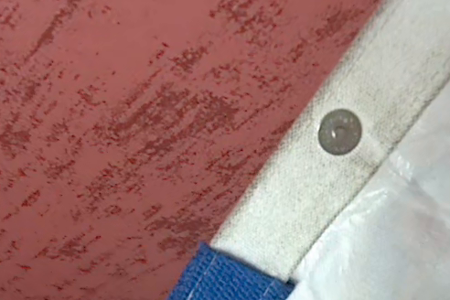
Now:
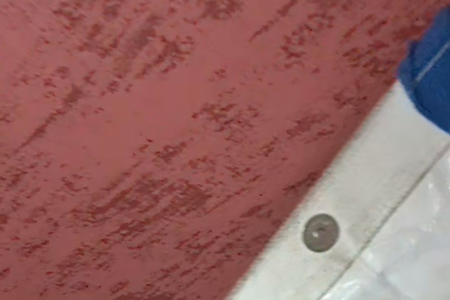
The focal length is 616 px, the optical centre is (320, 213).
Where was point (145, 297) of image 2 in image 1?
[181, 222]
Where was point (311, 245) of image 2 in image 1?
[329, 147]
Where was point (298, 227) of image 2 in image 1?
[313, 125]
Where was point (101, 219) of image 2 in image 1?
[125, 136]
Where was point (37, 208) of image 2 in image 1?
[58, 125]
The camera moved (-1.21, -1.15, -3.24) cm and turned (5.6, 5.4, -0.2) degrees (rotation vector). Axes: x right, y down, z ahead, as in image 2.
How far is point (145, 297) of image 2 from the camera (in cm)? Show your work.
Same point in image 1: (181, 222)
Lens distortion: small, but non-square pixels can throw off triangulation
Depth by eye ≈ 48.6 cm
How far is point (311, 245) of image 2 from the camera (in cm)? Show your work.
Same point in image 1: (329, 147)
Lens distortion: small, but non-square pixels can throw off triangulation
Depth by eye ≈ 22.4 cm
